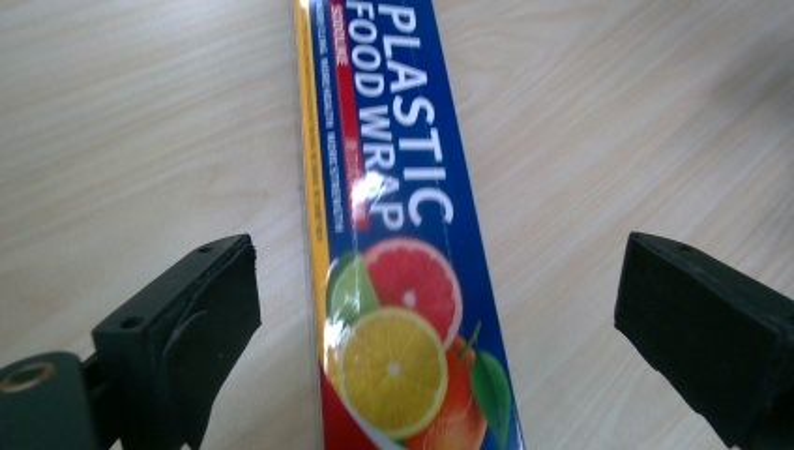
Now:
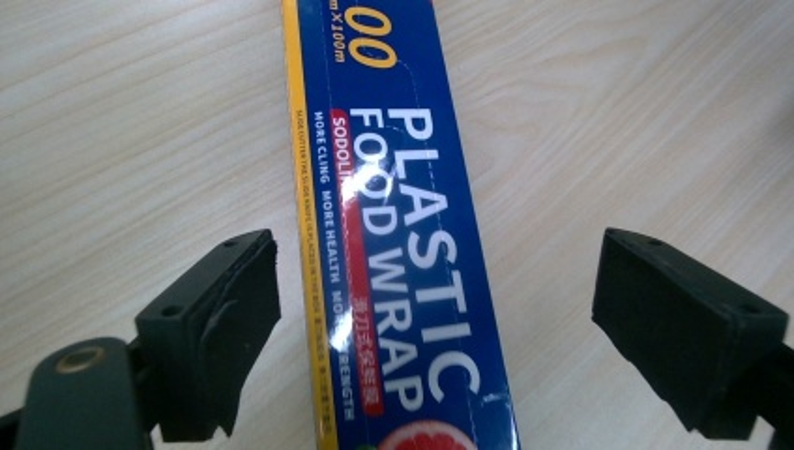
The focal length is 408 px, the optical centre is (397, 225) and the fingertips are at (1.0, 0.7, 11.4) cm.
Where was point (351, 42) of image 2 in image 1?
out of view
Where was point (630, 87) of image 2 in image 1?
[592, 44]
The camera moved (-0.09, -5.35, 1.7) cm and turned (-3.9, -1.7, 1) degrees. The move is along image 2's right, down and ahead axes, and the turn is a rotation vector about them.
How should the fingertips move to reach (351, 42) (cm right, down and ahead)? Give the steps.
Same point in image 1: out of view, so can't triangulate
Estimated depth ≈ 12.4 cm
Right of the camera = (x − centre x) × depth / focal length = (351 − 397) × 12.4 / 408 = -1.4 cm
Down from the camera = (y − centre y) × depth / focal length = (42 − 225) × 12.4 / 408 = -5.6 cm
Offset = (right, down, depth) − fingertips = (-1.4, -5.6, 12.4) − (1.0, 0.7, 11.4) = (-2.4, -6.3, 1.0) cm
If I closed now, would that point be between the fingertips? no
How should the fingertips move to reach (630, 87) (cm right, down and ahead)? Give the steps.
Same point in image 1: (592, 44)
Lens distortion: small
With the camera's turn undone = (592, 44) rotated by (3.9, 1.7, -1) degrees = (610, 3)
Parallax in y = 3 − 87 = -84 px
Pixels from centre = 3 − 225 = -222 px
Depth = (focal length × move down − pixels from centre × move ahead) / parallax = (408 × (-5.35) − (-222) × 1.7) / (-84) = (-2182.8 − (-377.4)) / (-84) = -1805.4 / (-84) = 21.5 cm
Right of the camera = (x − centre x) × depth / focal length = (630 − 397) × 21.5 / 408 = 12.3 cm
Down from the camera = (y − centre y) × depth / focal length = (87 − 225) × 21.5 / 408 = -7.3 cm
Offset = (right, down, depth) − fingertips = (12.3, -7.3, 21.5) − (1.0, 0.7, 11.4) = (11.3, -8.0, 10.1) cm
If I closed now, would that point be between the fingertips? no
